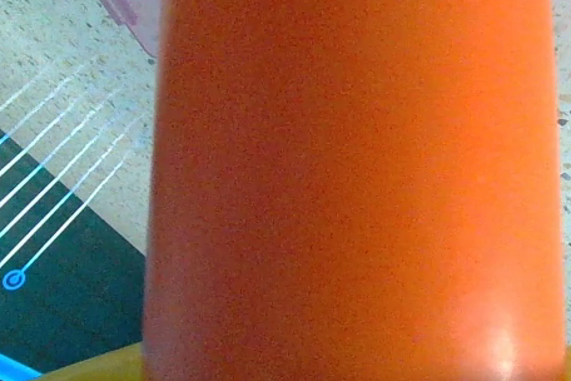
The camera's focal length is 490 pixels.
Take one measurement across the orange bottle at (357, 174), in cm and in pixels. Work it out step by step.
Physical size ≈ 5.1 cm
Opposite edges: (153, 174), (557, 174)
Size in pixels = 557 - 153 = 404 px
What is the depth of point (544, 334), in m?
0.056
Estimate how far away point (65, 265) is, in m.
0.454
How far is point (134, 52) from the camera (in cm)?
19.8
